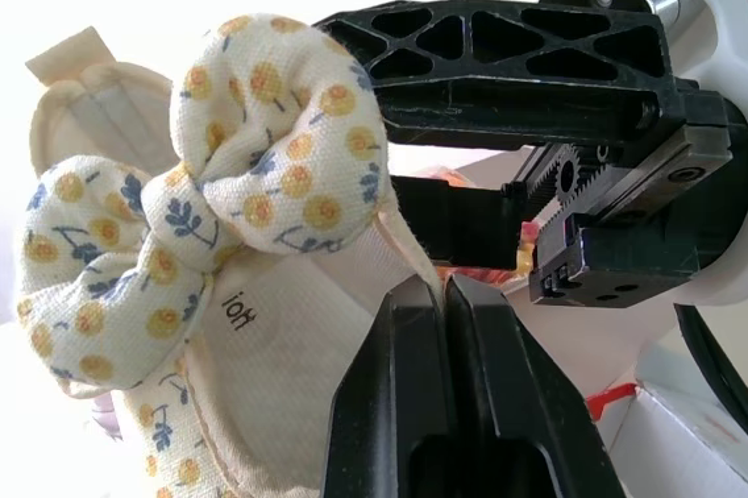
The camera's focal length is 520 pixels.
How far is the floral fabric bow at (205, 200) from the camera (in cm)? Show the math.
Real size ≈ 6.3 cm
Endpoints: (33, 345), (362, 70)
Size in the image = √((362 − 33)² + (345 − 70)²) = 429 px
Depth = focal length × real size ÷ size in the image = 520 × 6.3 ÷ 429 = 7.6 cm
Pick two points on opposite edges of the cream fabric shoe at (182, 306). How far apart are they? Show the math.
Real size ≈ 6.0 cm
Endpoints: (41, 357), (407, 228)
Size in the image = √((407 − 41)² + (357 − 228)²) = 388 px
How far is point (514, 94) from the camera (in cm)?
8.6
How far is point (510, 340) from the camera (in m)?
0.071
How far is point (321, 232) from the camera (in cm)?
7.1
